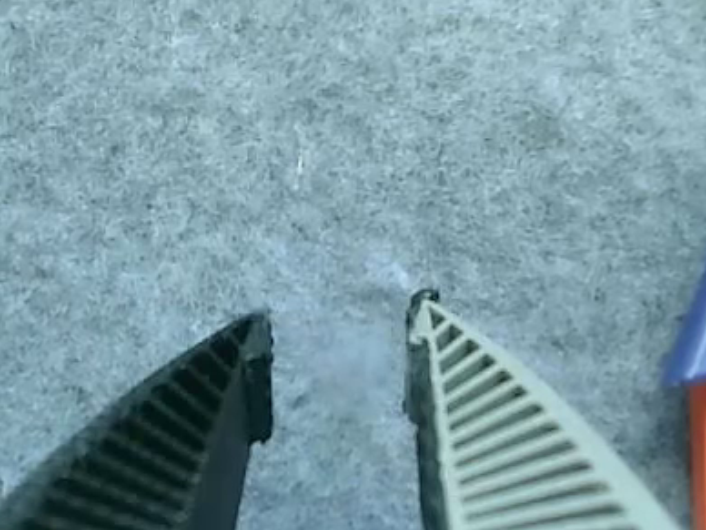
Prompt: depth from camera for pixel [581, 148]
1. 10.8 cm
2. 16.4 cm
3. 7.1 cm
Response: 2

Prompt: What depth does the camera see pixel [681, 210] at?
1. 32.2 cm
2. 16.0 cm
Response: 2

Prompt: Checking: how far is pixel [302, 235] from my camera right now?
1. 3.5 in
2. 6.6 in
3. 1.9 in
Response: 2

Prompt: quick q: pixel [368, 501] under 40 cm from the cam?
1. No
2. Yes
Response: 2

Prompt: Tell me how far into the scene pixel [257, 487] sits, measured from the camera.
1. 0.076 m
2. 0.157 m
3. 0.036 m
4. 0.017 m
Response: 2

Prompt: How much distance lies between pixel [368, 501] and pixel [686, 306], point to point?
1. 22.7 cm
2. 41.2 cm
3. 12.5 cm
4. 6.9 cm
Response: 4

